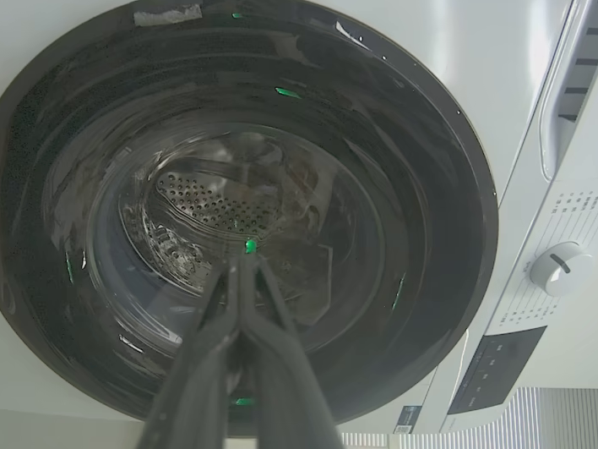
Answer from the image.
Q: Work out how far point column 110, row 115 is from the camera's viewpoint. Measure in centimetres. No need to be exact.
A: 33
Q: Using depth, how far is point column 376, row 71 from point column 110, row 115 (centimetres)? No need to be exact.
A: 21
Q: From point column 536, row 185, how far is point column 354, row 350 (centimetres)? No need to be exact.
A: 25
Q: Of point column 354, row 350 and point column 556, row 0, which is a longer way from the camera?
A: point column 354, row 350
